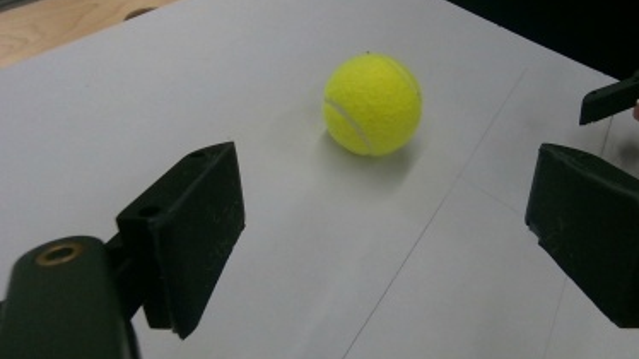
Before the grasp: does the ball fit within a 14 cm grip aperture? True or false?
True
